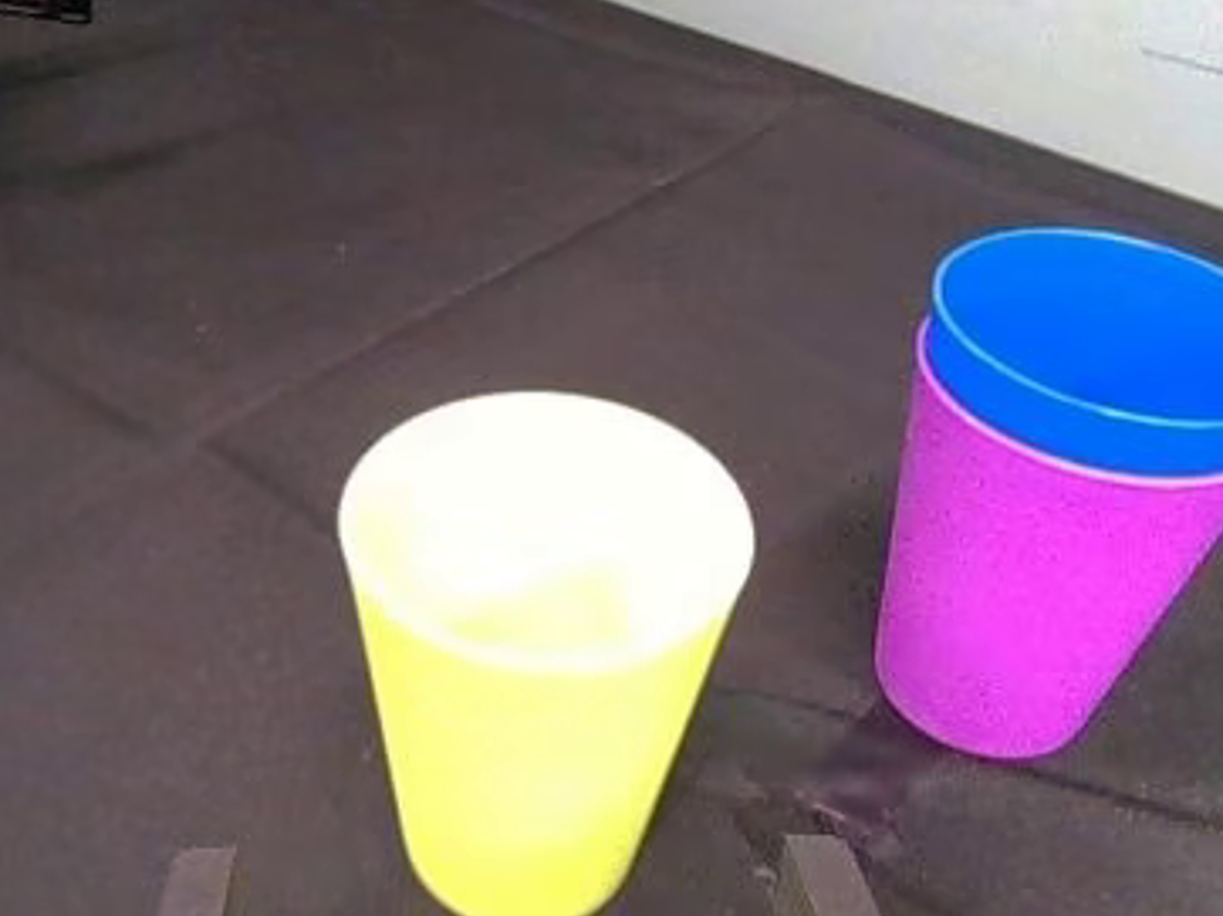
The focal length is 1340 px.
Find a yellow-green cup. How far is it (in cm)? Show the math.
Pixel: (552, 549)
Endpoints: (412, 868), (597, 399)
Size in pixels = √((597 - 412)² + (868 - 399)²) = 504 px
True size ≈ 9.2 cm
Depth = focal length × true size / size in pixels = 1340 × 9.2 / 504 = 24.5 cm
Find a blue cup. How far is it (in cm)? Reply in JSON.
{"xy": [1113, 353], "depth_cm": 26.4}
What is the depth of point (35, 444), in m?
0.351
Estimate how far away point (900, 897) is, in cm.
24.7
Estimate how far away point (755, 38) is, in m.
0.871
